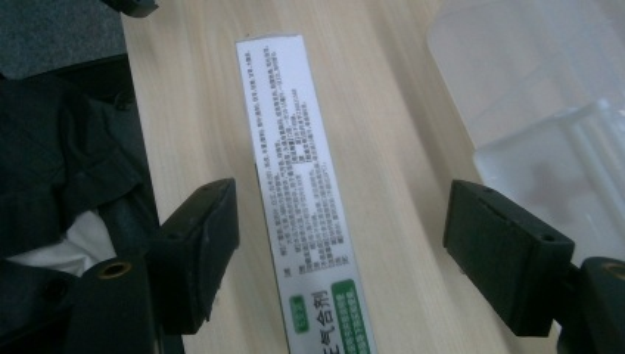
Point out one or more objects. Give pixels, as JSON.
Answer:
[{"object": "long white-and-green box", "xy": [307, 199]}]

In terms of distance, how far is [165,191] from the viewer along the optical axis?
0.667 feet

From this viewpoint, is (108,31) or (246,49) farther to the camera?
(108,31)

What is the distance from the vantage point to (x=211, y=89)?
0.729 feet

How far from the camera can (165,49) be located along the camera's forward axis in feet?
0.74

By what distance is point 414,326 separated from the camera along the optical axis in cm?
19.4

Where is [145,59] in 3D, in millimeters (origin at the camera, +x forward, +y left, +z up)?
(224, 117, 82)

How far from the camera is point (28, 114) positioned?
0.29 metres

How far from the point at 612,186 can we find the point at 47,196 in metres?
0.35

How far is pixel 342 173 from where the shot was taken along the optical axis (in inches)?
8.42

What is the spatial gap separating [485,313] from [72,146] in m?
0.35

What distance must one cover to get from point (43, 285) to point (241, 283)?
15.3 centimetres

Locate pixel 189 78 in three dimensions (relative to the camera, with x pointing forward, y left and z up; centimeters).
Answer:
(22.3, 8.5, 6.8)

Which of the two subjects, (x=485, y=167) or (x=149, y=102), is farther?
(x=149, y=102)

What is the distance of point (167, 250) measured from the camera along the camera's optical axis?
0.211ft

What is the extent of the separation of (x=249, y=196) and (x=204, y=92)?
0.265 feet

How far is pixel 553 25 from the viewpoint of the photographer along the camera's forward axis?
0.840 feet

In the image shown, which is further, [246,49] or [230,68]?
[230,68]
